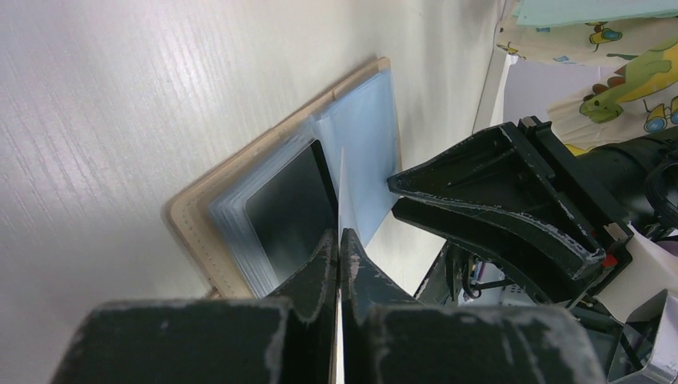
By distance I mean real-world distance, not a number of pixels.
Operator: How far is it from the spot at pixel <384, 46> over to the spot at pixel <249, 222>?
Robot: Around 157 millimetres.
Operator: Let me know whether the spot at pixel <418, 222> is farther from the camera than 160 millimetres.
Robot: Yes.
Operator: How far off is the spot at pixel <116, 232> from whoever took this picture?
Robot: Around 102 millimetres.
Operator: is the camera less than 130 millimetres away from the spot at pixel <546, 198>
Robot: No.
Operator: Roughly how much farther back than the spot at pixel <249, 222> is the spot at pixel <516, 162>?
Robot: Around 79 millimetres.
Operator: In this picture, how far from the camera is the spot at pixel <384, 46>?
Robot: Around 224 millimetres.
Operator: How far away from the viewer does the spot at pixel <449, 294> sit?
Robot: Around 414 millimetres.
